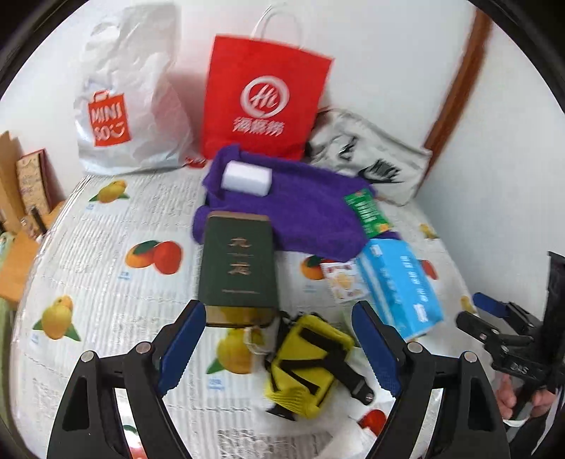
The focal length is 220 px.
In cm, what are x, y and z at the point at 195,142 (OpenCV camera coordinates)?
(-17.9, -22.1, 40.6)

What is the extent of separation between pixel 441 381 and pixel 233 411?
19.2cm

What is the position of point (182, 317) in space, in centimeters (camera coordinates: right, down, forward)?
(-4.6, 3.4, 9.1)

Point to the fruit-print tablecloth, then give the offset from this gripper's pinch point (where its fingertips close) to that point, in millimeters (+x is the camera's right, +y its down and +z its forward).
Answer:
(106, 282), offset (-219, 13, 78)

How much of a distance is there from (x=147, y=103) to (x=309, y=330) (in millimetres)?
385

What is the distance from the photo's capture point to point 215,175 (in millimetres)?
341

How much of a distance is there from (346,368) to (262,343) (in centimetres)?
9.7

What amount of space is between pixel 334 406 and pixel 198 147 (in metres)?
0.510

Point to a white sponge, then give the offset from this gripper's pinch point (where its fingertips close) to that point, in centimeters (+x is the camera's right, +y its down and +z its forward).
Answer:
(247, 177), offset (-5.3, -15.3, 22.9)

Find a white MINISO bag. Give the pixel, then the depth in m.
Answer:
(127,102), 0.214 m

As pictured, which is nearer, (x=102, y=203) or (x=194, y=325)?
(x=194, y=325)

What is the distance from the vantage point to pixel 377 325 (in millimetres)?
86

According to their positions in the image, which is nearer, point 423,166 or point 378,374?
point 378,374

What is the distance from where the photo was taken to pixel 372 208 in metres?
0.410

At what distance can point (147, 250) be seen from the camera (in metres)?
0.257

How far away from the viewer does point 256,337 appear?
0.748 ft

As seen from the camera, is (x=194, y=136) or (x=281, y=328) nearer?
(x=281, y=328)

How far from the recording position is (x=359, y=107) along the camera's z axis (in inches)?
19.25

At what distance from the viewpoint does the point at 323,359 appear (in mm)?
198

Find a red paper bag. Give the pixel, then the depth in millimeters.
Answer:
(261,95), 338 millimeters

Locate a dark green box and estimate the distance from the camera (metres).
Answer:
(237, 268), 0.206 metres

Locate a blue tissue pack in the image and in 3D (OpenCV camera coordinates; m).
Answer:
(403,282), at (0.171, 0.052, 0.261)

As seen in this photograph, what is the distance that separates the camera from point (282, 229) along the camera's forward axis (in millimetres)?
293
